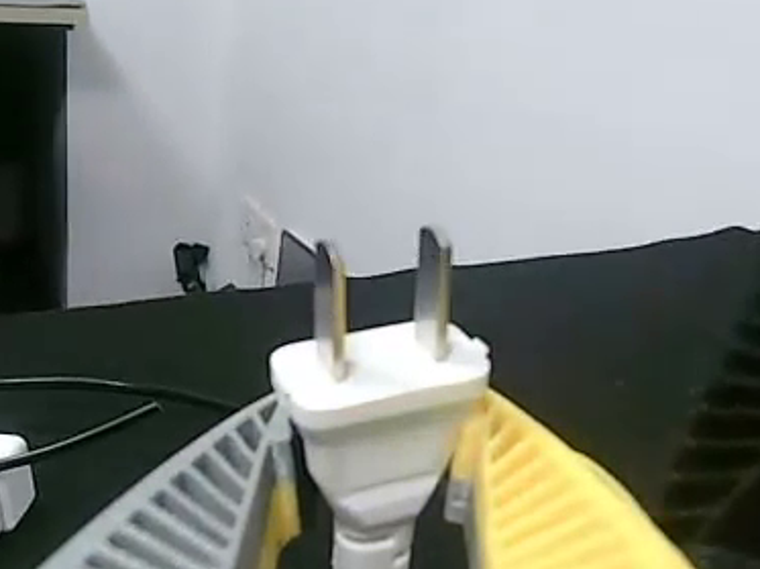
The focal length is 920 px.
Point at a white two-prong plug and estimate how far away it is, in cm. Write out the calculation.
Pixel: (367, 380)
Opposite edges: (303, 445), (482, 397)
Size in the image = √((482 − 303)² + (445 − 397)²) = 185 px
Physical size ≈ 2.3 cm
Distance = focal length × physical size / size in the image = 920 × 2.3 / 185 = 11.4 cm
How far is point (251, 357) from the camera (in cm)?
38.0
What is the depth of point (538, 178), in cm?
87.7
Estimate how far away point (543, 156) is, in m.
0.87
